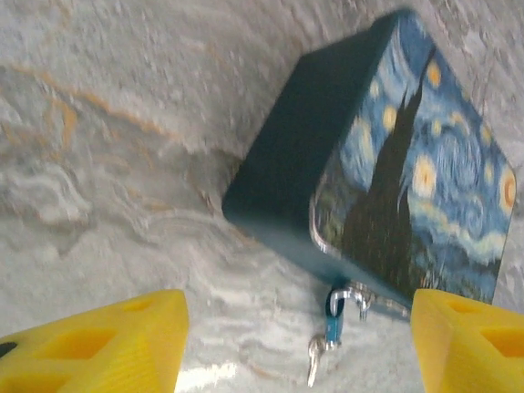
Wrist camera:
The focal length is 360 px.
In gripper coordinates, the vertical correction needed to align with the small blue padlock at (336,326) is 11 centimeters down.
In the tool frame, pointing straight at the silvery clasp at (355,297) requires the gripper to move down.
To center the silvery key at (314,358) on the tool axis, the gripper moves 1 centimeter right and 14 centimeters down.
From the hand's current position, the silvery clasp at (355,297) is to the right.
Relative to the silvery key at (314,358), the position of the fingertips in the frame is higher.
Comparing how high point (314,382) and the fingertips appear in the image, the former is lower.
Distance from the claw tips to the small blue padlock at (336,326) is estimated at 14 centimeters.
